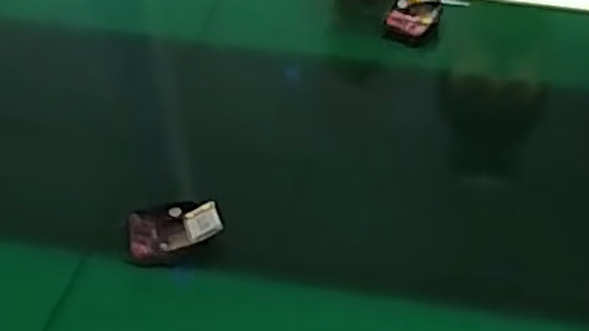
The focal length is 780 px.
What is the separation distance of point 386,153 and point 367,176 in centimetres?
2.5

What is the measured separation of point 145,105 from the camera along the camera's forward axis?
75.8cm

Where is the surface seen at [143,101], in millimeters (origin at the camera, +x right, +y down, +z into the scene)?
(-140, -60, 755)

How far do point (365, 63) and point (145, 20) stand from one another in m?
0.194

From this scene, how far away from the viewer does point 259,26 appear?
0.631 meters

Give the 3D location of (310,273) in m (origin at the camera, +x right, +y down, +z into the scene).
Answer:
(0.014, 0.092, 0.664)

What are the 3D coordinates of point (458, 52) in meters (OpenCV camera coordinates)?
(0.243, -0.166, 1.151)

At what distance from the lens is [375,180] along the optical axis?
66.3cm

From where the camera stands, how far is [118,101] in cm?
74.5

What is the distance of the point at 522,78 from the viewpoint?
3.725 feet

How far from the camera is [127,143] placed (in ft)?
2.486

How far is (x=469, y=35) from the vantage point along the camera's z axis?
3.733ft

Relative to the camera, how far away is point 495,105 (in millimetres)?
1123

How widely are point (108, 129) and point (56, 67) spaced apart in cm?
7.1

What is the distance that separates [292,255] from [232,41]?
7.34 inches

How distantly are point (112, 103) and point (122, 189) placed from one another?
3.22 inches

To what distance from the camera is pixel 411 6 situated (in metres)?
0.590
